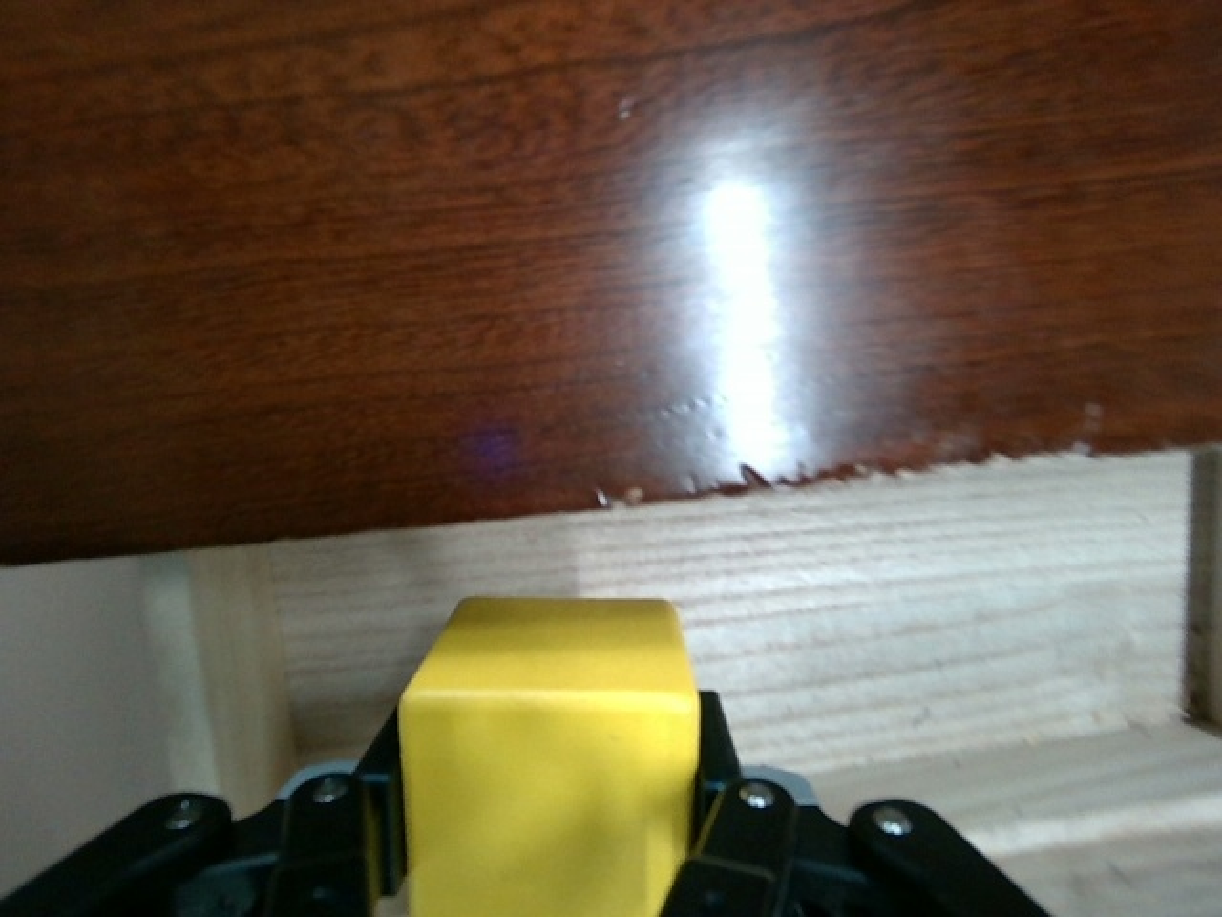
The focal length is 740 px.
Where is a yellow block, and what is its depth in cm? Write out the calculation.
Location: (548, 715)
Edges: (403, 757), (697, 757)
Span in the image = 697 - 403 = 294 px
Real span ≈ 5.0 cm
Distance from the camera = focal length · real span / span in the image = 740 · 5.0 / 294 = 12.6 cm
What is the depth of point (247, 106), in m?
0.122
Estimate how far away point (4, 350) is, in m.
0.123
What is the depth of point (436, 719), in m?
0.127
